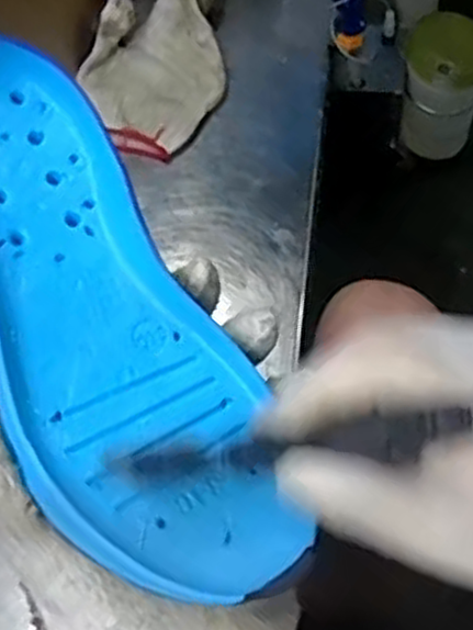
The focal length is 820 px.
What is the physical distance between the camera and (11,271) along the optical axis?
322 mm

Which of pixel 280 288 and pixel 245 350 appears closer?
pixel 245 350

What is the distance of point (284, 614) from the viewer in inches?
13.08

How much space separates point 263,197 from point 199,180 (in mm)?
51

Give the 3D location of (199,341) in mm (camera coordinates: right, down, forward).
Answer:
(-14, 10, 330)

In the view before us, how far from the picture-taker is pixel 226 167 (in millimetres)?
622

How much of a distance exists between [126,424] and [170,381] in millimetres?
23

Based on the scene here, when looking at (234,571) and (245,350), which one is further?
(245,350)

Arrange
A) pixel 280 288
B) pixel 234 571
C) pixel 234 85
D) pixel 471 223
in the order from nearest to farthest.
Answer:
pixel 234 571 → pixel 280 288 → pixel 234 85 → pixel 471 223

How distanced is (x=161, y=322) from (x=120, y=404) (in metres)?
0.04

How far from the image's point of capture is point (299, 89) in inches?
25.33

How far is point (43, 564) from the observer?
304mm

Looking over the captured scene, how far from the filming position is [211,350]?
33.0cm

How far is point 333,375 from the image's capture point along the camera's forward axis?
0.25 meters

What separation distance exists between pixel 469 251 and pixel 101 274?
3.493ft

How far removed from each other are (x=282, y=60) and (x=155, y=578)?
47.6 cm

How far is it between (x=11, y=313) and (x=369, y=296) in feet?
1.08

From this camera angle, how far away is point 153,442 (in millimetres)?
319

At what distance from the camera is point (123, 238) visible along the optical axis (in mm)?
327

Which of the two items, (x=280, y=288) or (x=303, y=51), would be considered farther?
(x=303, y=51)

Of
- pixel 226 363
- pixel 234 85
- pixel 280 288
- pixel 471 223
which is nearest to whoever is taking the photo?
pixel 226 363

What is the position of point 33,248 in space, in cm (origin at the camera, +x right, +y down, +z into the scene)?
(-7.8, -2.6, 32.7)

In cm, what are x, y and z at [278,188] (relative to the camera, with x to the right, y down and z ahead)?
(3.1, -9.5, 61.0)
